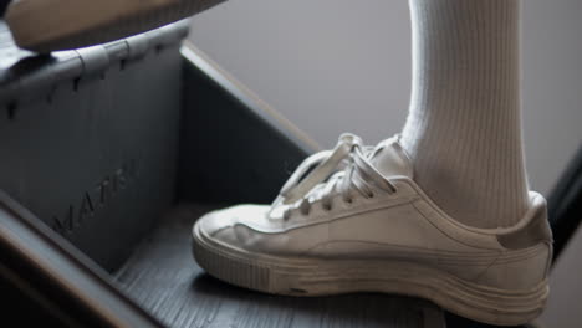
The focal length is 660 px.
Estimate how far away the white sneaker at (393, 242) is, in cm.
59.6
